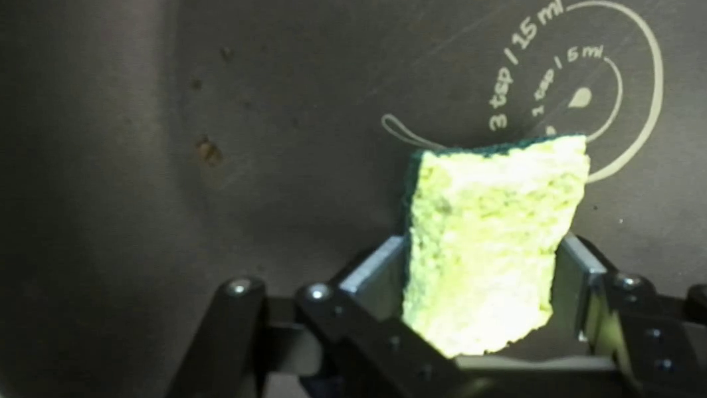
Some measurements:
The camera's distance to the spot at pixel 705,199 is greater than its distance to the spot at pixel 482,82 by 3.0 cm.
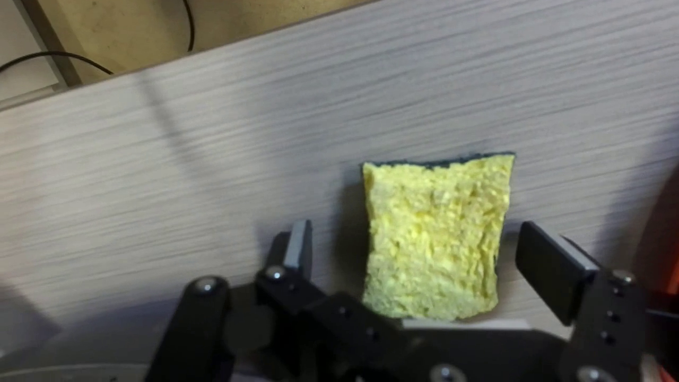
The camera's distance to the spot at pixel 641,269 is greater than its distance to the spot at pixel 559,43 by 4.0 cm.
